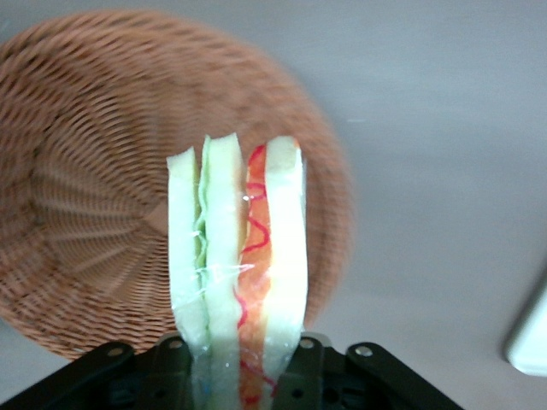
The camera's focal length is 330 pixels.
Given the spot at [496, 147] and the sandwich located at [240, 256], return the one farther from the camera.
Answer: The spot at [496, 147].
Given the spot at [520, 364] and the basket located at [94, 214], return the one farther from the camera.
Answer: The spot at [520, 364].
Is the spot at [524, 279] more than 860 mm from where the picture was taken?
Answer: No.
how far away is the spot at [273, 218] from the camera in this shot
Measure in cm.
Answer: Roughly 11.2 cm.
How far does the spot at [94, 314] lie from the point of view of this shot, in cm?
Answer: Roughly 30.2 cm.
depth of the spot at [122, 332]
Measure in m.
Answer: Roughly 0.305 m.
